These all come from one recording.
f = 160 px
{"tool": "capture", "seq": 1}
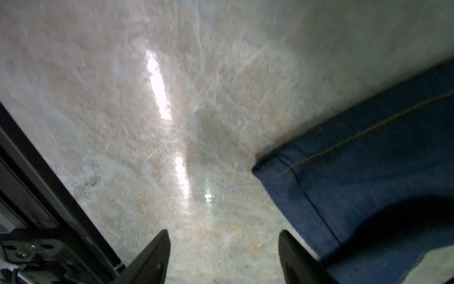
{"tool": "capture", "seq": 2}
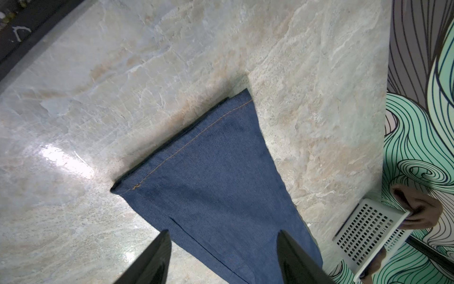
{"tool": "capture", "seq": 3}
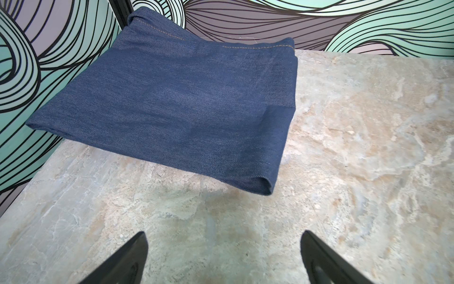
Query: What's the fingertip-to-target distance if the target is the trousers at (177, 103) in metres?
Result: 0.178 metres.
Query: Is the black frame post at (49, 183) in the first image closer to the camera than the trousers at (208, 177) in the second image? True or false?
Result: True.
